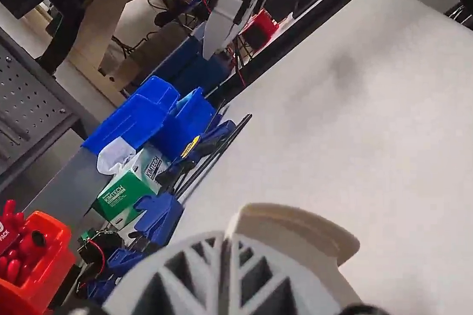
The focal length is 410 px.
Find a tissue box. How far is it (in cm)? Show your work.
Pixel: (136, 182)
Edges: (104, 218), (162, 155)
Apparent size = sqrt((162 - 104)^2 + (218 - 155)^2) = 86 px
True size: about 15.7 cm
Depth = focal length * true size / apparent size = 410 * 15.7 / 86 = 74.8 cm
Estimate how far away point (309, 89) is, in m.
0.578
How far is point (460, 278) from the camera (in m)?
0.196
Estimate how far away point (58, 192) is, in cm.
68.4
